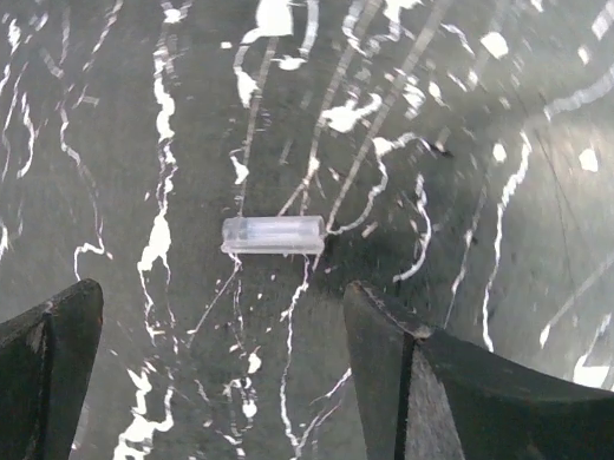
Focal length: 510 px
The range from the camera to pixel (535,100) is 17.8 centimeters.
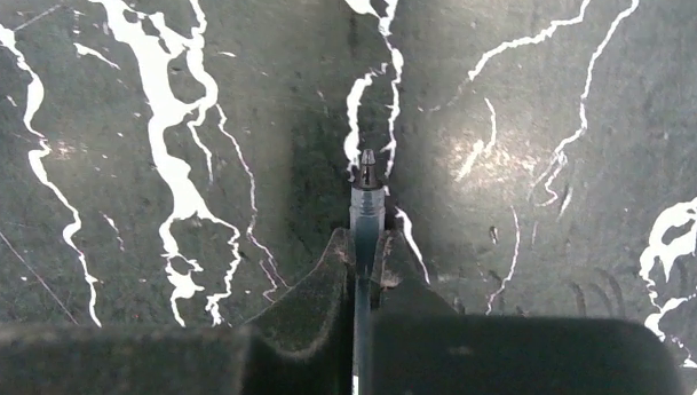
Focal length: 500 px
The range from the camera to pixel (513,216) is 14.7 centimeters.
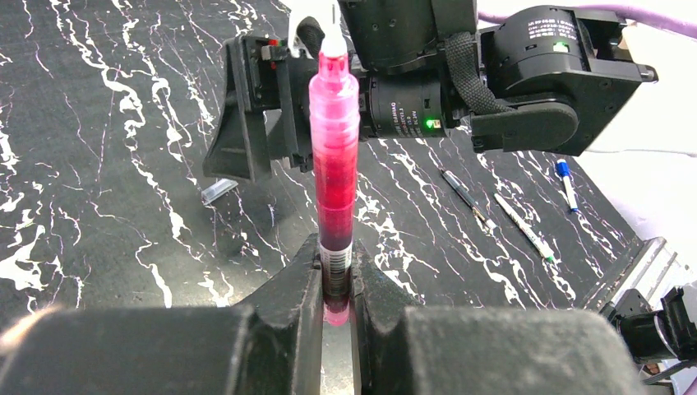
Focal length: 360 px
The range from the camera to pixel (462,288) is 45.9 centimeters.
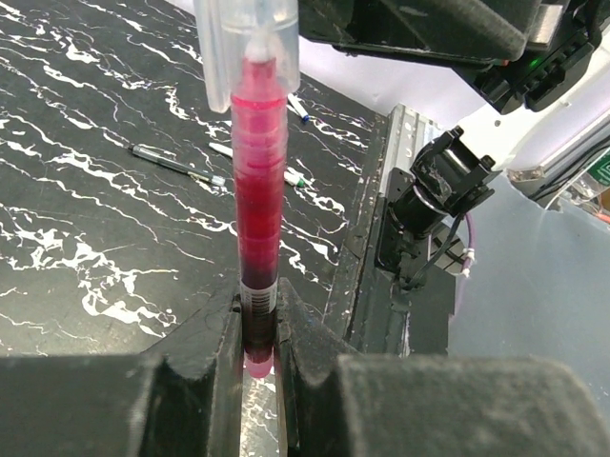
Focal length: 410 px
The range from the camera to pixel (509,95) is 24.5 centimeters.
